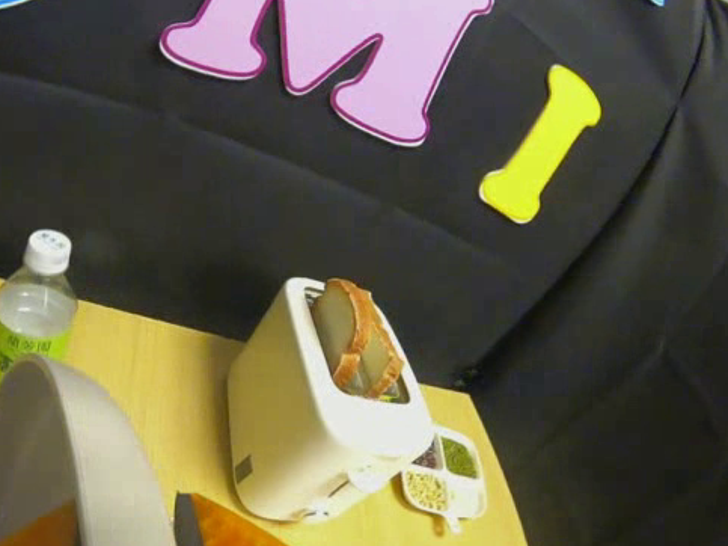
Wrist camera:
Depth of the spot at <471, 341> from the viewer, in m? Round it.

1.00 m

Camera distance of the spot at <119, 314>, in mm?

520 mm

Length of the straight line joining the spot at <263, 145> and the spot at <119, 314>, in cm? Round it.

28 cm

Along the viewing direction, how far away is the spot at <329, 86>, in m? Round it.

0.54 m

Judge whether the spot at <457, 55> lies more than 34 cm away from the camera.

Yes

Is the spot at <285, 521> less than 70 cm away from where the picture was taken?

Yes

